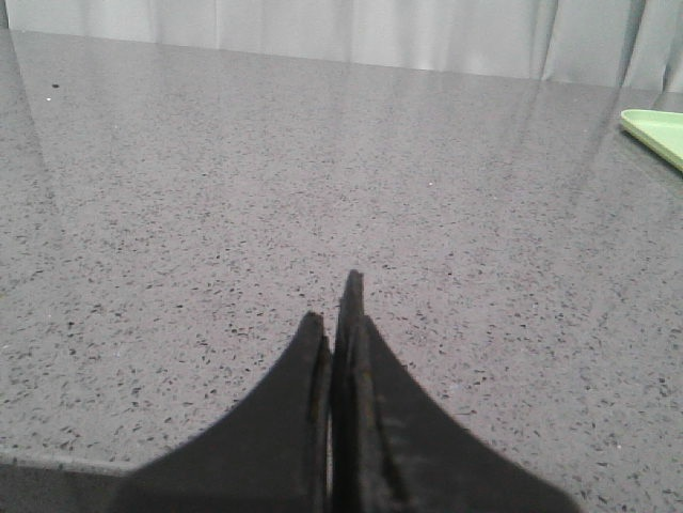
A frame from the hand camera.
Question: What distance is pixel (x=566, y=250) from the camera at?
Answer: 30.2 centimeters.

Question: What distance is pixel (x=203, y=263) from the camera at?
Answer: 26.1 centimeters.

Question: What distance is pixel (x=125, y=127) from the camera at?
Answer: 42.4 centimeters.

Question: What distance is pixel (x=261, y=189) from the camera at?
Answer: 34.2 centimeters.

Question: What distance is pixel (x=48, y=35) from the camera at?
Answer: 71.9 centimeters.

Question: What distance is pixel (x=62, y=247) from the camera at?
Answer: 26.4 centimeters.

